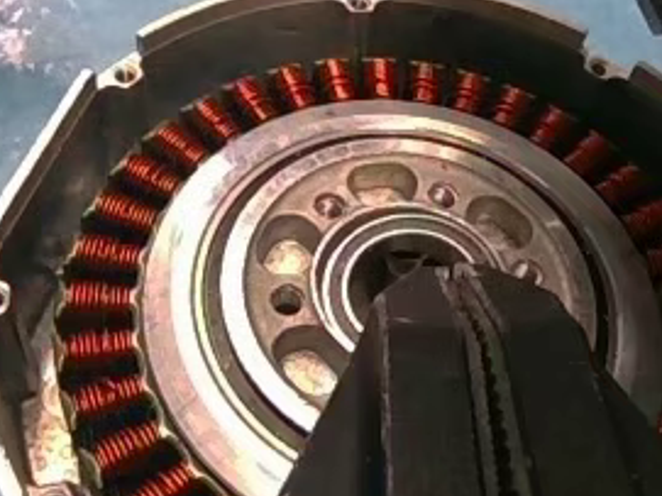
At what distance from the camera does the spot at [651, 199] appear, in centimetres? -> 12.4
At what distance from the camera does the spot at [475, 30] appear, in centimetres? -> 13.2
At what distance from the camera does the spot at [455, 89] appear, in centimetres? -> 13.2
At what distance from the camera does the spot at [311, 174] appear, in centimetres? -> 12.2
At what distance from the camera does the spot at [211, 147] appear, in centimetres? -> 12.6
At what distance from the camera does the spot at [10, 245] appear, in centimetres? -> 11.5
